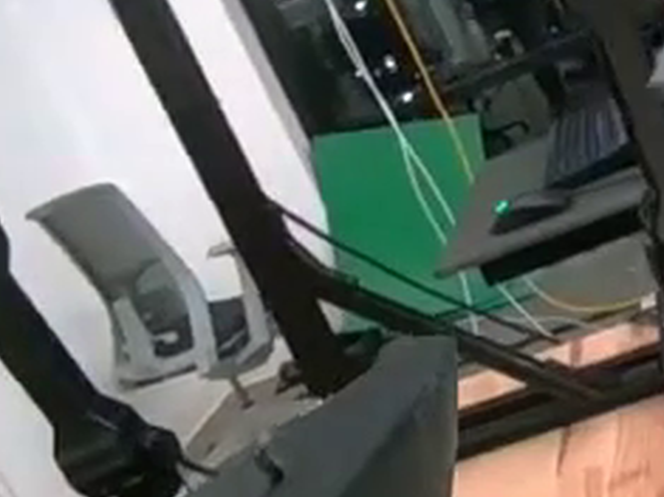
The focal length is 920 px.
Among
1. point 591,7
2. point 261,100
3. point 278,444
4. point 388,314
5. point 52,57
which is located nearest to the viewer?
point 278,444

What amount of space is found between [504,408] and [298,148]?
330.7 cm

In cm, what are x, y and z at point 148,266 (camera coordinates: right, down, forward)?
(-59.4, 5.9, 336.1)

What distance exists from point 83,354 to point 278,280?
2.67 m

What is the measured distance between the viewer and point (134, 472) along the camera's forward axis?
0.97 metres

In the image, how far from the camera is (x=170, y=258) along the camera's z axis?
3.34 m

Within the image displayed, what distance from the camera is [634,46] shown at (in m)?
0.69

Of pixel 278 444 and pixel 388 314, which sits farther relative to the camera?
pixel 388 314

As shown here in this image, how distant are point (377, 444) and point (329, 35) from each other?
13.409ft

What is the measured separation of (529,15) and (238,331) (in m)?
1.75

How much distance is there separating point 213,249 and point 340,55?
112.4 cm

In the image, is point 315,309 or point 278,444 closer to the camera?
point 278,444

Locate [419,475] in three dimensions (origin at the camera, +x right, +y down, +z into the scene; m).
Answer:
(0.008, 0.021, 0.087)

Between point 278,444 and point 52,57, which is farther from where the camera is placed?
point 52,57

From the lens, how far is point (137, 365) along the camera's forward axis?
11.080 ft

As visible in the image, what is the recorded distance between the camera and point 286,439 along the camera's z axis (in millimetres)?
81

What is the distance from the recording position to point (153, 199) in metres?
3.56

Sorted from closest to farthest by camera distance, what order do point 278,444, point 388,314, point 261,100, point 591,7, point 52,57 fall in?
1. point 278,444
2. point 591,7
3. point 388,314
4. point 52,57
5. point 261,100

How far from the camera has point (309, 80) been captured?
415.4 cm

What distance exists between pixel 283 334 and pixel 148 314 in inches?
100.91

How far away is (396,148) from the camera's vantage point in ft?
12.53

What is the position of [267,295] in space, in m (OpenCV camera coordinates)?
(-0.054, 0.042, 0.878)

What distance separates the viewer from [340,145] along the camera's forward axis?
3.93 metres
